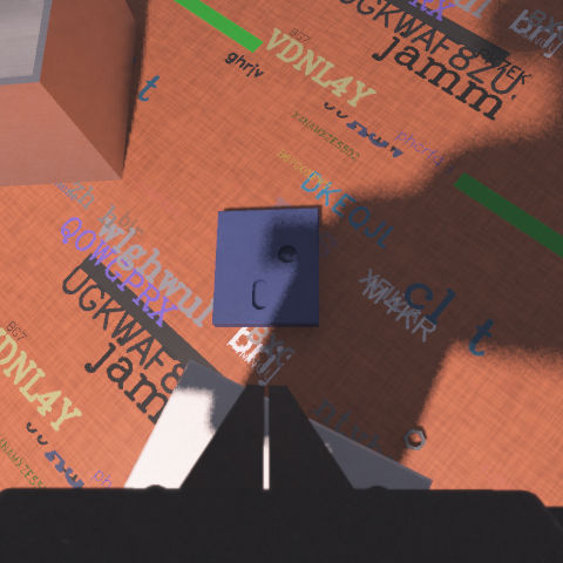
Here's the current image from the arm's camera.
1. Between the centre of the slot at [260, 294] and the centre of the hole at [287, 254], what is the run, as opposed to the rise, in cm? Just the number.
3
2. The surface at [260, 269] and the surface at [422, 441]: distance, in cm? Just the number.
12
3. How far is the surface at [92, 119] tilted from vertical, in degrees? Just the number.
0
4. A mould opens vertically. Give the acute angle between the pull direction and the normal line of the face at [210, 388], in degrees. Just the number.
0
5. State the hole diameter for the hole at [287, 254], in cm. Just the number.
1
